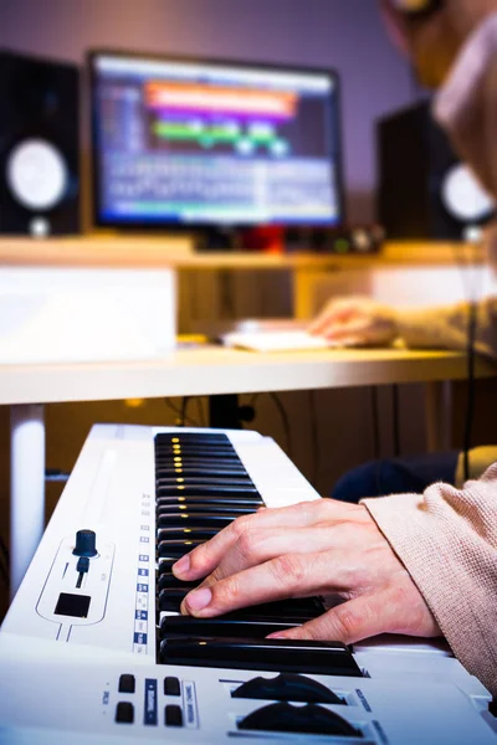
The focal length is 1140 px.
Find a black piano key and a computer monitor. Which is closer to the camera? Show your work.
Black piano key: at (260, 654), depth ≈ 89.1 cm
Computer monitor: at (214, 143), depth ≈ 204.7 cm
Compare the depths: 89.1 < 204.7
Closer: black piano key
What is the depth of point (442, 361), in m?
1.342
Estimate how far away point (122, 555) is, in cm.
97.7
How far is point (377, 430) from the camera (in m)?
1.296
